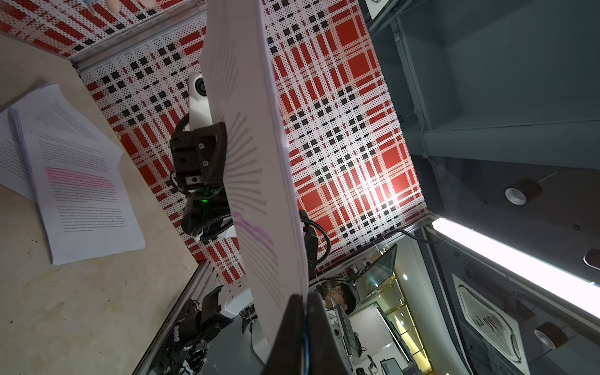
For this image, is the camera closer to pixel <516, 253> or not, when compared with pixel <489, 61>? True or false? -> True.
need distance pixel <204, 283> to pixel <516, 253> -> 38.1 inches.
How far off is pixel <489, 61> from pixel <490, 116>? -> 21.5 inches.
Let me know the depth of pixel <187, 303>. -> 23.9 inches.
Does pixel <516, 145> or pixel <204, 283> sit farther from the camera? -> Pixel <516, 145>.
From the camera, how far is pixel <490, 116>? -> 92.4 inches.
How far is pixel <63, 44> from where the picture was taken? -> 23.6 inches.
